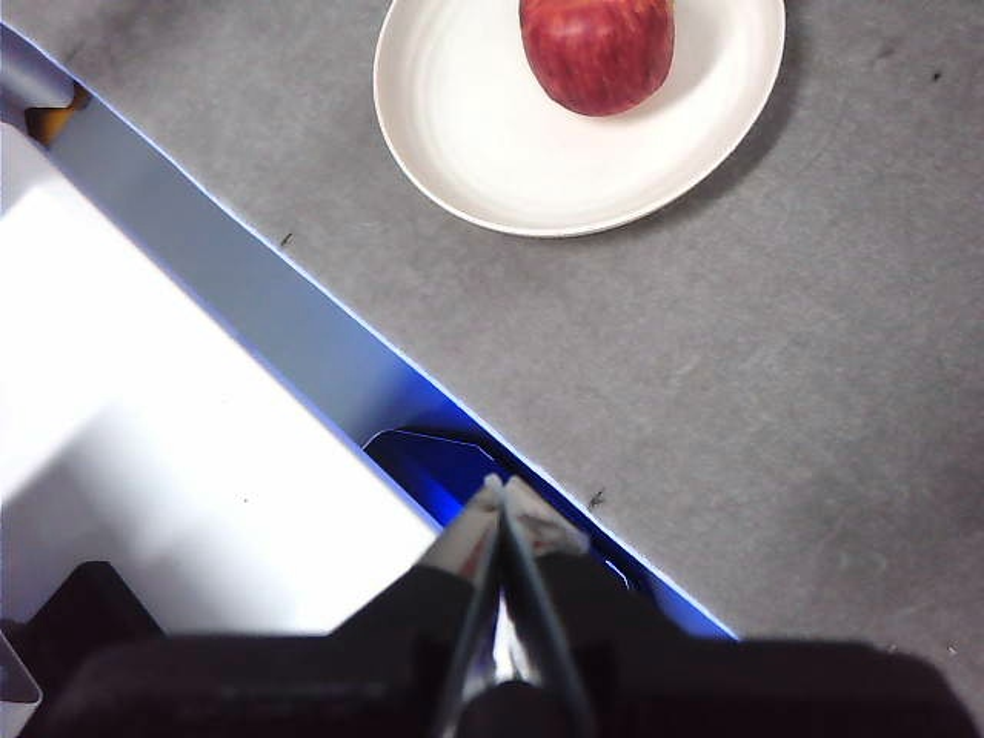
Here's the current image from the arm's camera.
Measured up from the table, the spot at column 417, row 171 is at 1.7 cm.
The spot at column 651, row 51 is 4.6 cm above the table.
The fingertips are 18.5 cm off the table.
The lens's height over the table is 31.7 cm.
